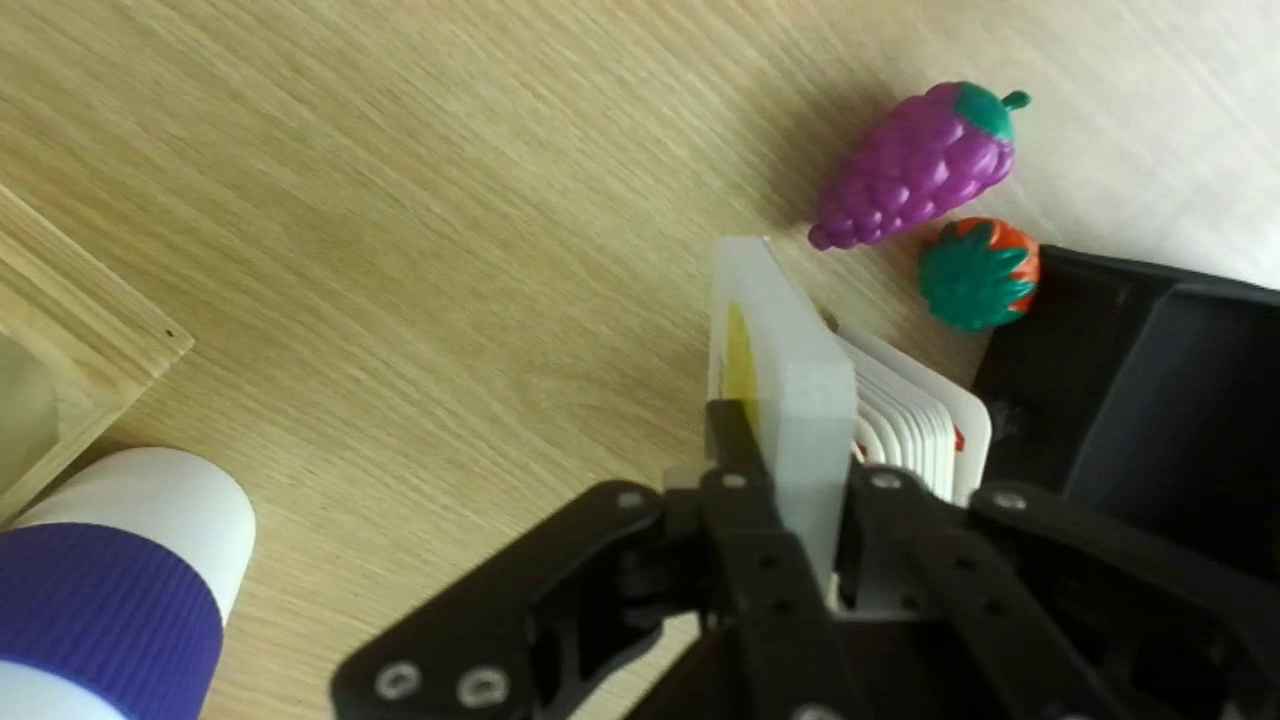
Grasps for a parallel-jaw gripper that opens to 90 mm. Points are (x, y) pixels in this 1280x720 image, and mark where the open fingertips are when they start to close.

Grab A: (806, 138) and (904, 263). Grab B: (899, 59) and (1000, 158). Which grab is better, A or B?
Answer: B

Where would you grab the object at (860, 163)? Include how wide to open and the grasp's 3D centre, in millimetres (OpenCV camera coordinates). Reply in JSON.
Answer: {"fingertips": [[847, 122], [931, 226]], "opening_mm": 55, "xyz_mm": [95, -71, 276]}

